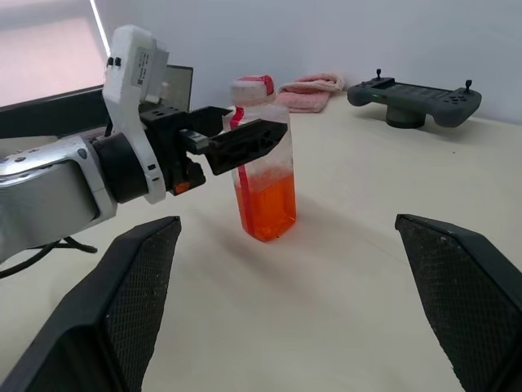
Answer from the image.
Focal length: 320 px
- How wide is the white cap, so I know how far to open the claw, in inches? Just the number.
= 1.1
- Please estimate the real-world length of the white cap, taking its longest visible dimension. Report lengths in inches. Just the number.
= 1.5
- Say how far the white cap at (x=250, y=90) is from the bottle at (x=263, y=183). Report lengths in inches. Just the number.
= 3.5
